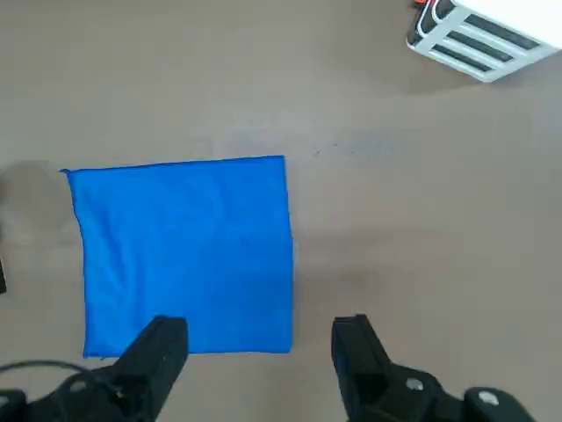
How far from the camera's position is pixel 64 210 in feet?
1.96

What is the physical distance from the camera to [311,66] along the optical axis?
1.871 ft

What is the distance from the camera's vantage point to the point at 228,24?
563mm

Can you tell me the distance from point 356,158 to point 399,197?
101mm

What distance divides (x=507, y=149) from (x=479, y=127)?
0.212 ft

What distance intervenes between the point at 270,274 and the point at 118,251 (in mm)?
272

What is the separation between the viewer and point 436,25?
47.6 centimetres

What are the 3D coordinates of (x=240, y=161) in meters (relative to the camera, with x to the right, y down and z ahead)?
(-0.075, -0.091, 0.583)

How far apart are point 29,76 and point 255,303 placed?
0.55 m

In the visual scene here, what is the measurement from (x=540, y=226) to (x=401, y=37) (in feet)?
1.35

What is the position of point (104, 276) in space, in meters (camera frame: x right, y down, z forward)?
(-0.321, 0.111, 0.604)

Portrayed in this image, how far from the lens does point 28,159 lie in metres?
0.59

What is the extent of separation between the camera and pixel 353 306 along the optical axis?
61.6 centimetres

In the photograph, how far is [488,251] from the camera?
604mm

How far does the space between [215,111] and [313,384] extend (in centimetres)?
52.7

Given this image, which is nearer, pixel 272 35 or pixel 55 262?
pixel 272 35

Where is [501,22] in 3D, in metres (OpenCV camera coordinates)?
(0.271, -0.239, 0.418)

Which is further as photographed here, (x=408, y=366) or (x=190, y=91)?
(x=408, y=366)

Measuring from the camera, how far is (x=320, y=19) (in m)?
0.56

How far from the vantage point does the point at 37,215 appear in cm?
59.9

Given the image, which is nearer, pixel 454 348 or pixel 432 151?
pixel 432 151
